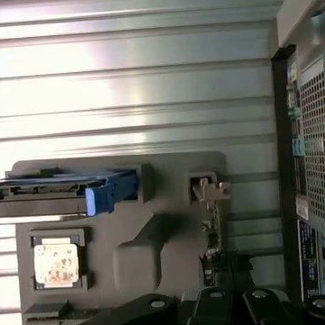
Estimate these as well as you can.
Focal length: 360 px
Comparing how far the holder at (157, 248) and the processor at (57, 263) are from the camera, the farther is the processor.
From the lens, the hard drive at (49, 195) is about 227 mm away.
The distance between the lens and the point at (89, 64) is 382 mm.
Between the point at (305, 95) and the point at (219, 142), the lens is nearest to the point at (305, 95).
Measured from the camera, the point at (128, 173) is 318 mm away.
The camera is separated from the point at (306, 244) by 341 mm.
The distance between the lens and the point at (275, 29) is 329 mm.
